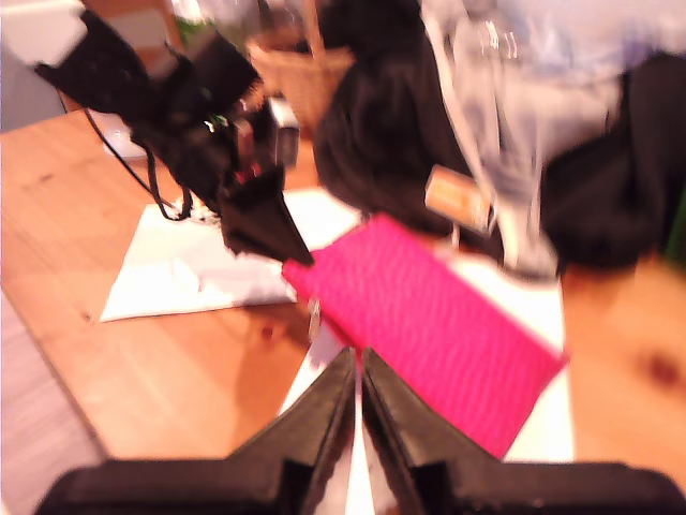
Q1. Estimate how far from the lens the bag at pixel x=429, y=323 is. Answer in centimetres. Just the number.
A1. 37.3

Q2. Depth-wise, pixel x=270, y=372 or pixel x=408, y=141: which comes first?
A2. pixel x=270, y=372

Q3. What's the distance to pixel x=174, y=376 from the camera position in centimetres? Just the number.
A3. 40.8

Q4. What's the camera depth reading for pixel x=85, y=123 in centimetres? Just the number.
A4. 89.1

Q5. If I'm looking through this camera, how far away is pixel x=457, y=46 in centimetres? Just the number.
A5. 60.1

